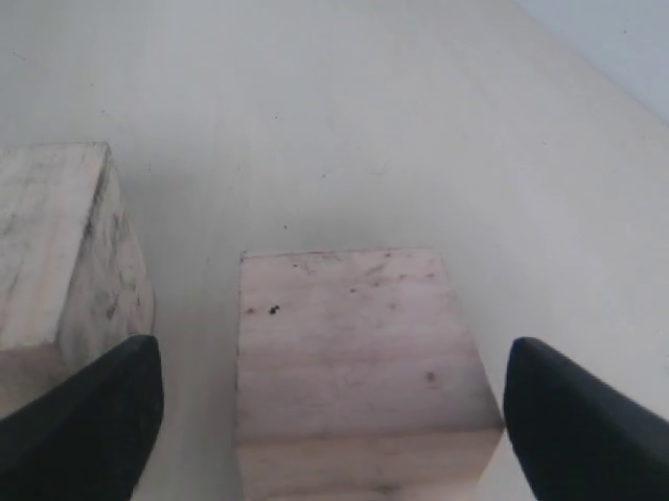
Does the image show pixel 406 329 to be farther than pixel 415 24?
No

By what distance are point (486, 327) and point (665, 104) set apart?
0.224 meters

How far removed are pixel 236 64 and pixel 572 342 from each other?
287 millimetres

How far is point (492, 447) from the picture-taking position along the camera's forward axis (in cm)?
11.7

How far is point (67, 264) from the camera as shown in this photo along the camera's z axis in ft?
0.410

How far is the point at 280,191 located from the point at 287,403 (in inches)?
6.58

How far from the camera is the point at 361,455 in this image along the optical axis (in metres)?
0.115

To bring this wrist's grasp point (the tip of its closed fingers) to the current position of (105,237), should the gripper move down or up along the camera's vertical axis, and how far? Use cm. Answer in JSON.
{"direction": "up", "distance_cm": 3.0}

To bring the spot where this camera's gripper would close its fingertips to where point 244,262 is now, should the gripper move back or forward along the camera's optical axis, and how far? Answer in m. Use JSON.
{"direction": "forward", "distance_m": 0.026}

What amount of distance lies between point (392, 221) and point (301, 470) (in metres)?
0.154

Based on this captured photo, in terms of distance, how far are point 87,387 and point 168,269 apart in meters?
0.142

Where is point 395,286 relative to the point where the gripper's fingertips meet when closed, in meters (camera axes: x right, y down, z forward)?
(0.018, -0.016, 0.020)

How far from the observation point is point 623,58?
1.176ft

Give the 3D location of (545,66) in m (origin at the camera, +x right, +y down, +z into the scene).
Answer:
(0.156, -0.121, 0.383)

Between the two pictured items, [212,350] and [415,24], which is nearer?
[212,350]

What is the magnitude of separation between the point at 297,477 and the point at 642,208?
9.22 inches

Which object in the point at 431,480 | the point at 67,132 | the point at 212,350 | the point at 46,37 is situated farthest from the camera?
the point at 46,37

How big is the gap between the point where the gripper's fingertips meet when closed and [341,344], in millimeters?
8

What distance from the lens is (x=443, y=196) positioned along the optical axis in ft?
0.890

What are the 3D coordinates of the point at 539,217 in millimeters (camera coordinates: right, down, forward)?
(104, -6, 261)

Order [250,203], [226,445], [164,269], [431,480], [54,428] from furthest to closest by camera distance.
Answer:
[250,203] > [164,269] > [226,445] > [431,480] > [54,428]

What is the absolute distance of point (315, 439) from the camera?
110 mm

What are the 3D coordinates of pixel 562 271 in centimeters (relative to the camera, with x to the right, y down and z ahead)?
(10.4, 1.9, 23.4)

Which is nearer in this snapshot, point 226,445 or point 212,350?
point 226,445

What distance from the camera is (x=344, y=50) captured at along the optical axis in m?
0.396

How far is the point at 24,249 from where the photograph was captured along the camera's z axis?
12.8cm

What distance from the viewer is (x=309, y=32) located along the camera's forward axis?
0.416m
